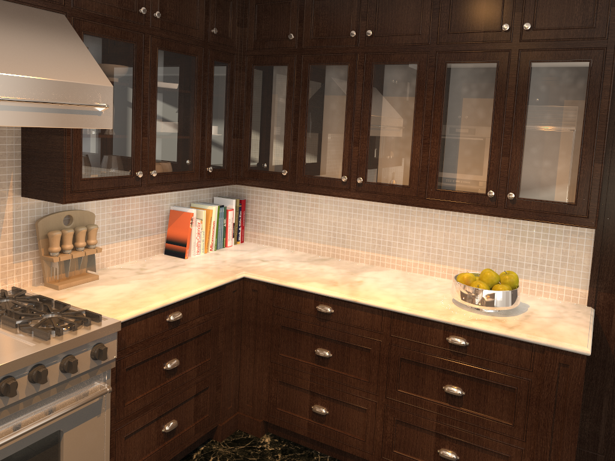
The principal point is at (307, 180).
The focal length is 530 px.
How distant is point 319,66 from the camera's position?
297 cm

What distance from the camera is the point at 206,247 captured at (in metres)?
3.27

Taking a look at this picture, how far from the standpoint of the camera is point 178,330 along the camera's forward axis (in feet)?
8.24

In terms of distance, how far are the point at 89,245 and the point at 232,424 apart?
1273 mm

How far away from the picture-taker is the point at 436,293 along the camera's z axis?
270cm

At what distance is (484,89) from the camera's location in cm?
254

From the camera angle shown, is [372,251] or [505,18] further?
[372,251]

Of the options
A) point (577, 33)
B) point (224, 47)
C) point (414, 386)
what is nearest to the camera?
point (577, 33)

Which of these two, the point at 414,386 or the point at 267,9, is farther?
the point at 267,9

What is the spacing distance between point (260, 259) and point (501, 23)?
6.05 feet

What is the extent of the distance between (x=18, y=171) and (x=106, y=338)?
35.0 inches

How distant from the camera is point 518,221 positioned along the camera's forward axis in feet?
9.12

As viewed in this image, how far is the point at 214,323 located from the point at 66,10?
163cm

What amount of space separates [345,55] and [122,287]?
5.41ft

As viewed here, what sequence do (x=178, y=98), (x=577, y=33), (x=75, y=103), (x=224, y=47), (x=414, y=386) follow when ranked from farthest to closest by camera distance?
(x=224, y=47) > (x=178, y=98) > (x=414, y=386) > (x=577, y=33) > (x=75, y=103)

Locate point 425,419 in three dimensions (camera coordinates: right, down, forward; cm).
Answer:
(55, 111, 246)

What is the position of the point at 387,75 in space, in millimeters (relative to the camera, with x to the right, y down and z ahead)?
(416, -550, 2774)

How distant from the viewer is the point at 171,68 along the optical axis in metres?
2.74

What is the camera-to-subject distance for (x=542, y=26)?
2401 mm

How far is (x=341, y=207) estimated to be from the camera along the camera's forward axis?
3.28 metres

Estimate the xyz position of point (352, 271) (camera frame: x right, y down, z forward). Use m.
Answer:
(0.26, 0.52, 3.04)

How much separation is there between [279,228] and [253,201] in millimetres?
268

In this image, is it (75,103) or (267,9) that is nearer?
(75,103)
